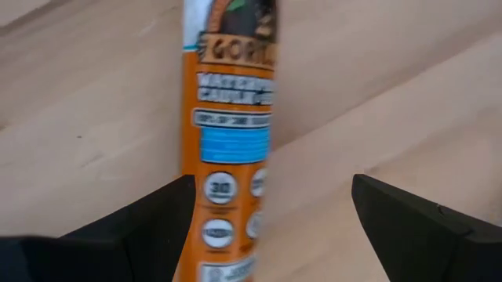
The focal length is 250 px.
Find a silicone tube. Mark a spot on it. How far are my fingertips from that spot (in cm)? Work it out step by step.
Where the fingertips would meet: at (276, 187), depth: about 11.0 cm
Silicone tube: at (229, 26), depth: about 10.9 cm
Ahead = object depth - fingertip depth = 10.9 - 11.0 = -0.1 cm
Right of the fingertips: about -2.0 cm
Down from the fingertips: about -6.9 cm
Total distance = sqrt(ahead^2 + right^2 + down^2) = sqrt((-0.1)^2 + (-2.0)^2 + (-6.9)^2) = 7.2 cm
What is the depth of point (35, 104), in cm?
15.2
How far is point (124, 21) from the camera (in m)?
0.15
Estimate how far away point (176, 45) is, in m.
0.15
